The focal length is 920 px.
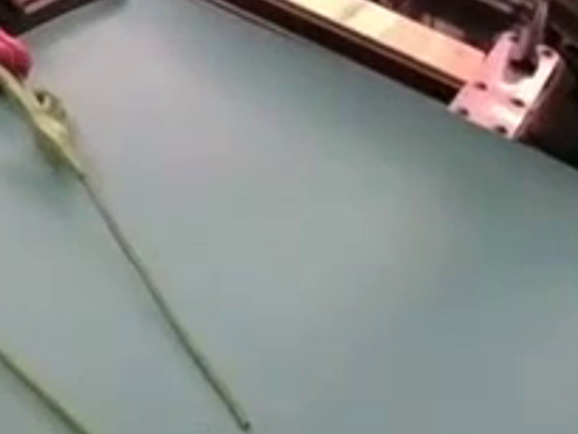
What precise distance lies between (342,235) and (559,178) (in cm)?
21.1

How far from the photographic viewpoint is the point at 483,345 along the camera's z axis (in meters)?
0.527

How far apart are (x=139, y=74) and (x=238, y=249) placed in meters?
0.187

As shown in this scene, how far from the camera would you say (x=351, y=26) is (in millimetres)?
803

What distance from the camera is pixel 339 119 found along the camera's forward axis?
0.680m

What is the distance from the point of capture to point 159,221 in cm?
53.1

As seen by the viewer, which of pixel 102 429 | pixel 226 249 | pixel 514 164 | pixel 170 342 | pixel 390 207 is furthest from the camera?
pixel 514 164

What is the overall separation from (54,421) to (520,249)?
0.341 m

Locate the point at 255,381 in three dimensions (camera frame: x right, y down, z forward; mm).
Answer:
(-17, 82, 452)

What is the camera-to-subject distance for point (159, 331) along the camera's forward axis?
461mm

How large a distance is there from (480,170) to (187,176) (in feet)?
0.737

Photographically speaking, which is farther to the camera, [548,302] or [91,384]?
[548,302]

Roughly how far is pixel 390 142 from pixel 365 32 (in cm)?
15.7

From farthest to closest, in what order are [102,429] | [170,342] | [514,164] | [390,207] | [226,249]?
[514,164]
[390,207]
[226,249]
[170,342]
[102,429]

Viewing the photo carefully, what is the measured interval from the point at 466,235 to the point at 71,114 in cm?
26.7

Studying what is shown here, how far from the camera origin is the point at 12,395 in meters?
0.400

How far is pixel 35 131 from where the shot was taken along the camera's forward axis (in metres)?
0.553

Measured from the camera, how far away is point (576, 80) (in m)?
0.666

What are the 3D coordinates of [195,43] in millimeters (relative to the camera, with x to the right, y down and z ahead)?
(-73, -131, 716)

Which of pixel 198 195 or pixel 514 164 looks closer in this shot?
pixel 198 195

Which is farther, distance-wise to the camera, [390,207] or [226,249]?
[390,207]

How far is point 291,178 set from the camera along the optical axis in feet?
1.982

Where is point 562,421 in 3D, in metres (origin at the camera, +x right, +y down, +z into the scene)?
(0.143, 0.109, 0.495)
